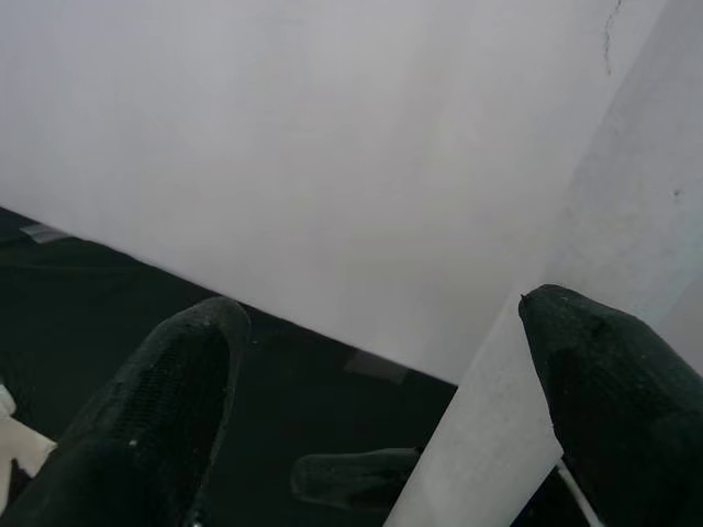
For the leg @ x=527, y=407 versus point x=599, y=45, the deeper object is point x=599, y=45.
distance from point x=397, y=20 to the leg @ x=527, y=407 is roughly 28 centimeters
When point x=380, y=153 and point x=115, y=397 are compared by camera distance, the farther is point x=380, y=153.
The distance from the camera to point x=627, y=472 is 6 centimeters.
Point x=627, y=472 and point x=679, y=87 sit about 7 centimeters from each other.
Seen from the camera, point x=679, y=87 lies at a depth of 8 centimeters.
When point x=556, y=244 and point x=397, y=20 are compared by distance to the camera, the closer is point x=556, y=244.
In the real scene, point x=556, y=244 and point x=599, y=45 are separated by 25 centimeters, point to point.
